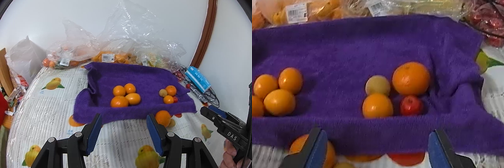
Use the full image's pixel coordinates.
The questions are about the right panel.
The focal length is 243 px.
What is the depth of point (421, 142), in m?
0.216
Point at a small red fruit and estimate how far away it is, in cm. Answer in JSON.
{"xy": [411, 105], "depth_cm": 24.4}
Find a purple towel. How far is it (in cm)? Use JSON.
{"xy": [333, 49], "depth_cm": 37.3}
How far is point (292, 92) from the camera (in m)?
0.291
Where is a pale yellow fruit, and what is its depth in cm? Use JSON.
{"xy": [378, 86], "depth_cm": 26.7}
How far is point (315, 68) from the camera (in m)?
0.341
